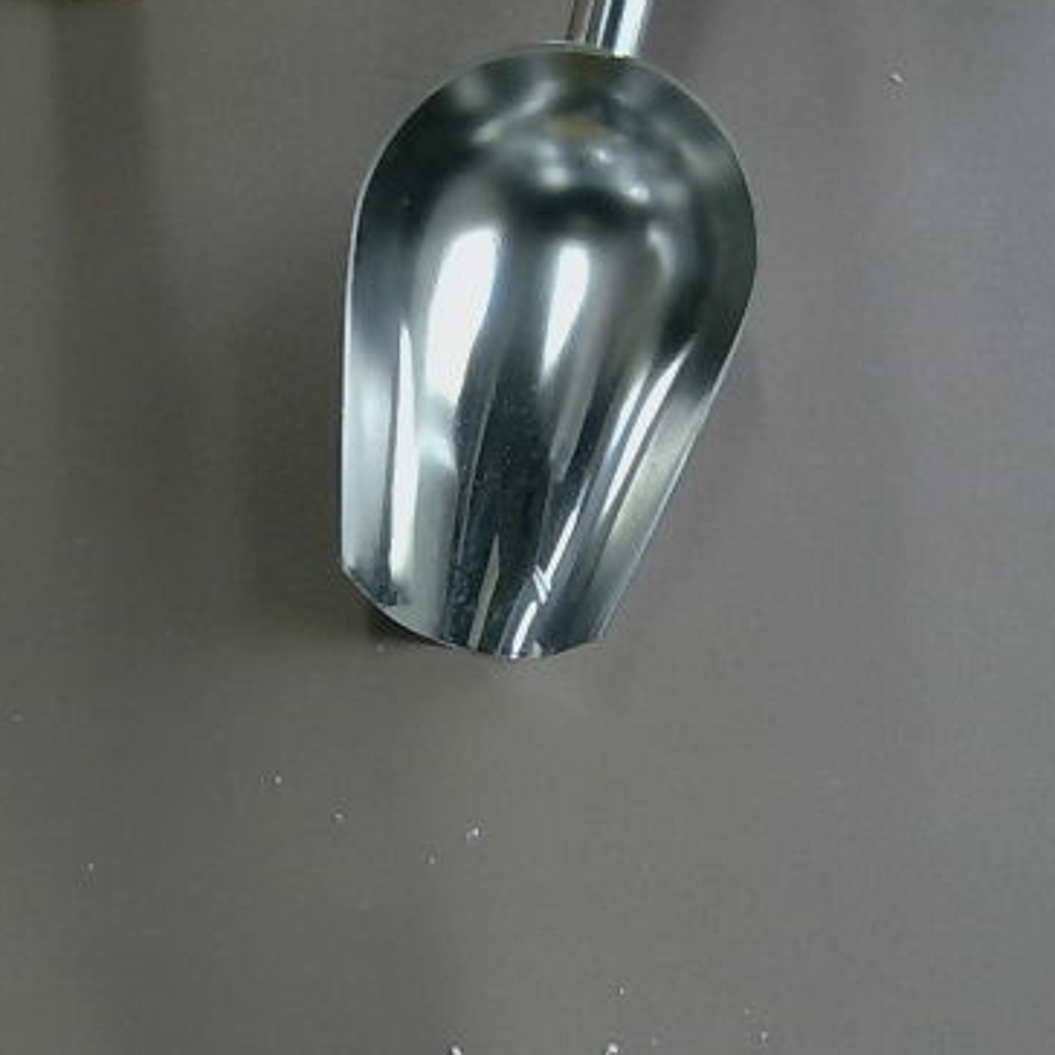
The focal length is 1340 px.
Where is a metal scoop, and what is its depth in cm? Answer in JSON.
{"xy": [543, 378], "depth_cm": 33.1}
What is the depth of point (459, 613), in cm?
33.9
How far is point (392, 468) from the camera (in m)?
0.329
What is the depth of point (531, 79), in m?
0.316
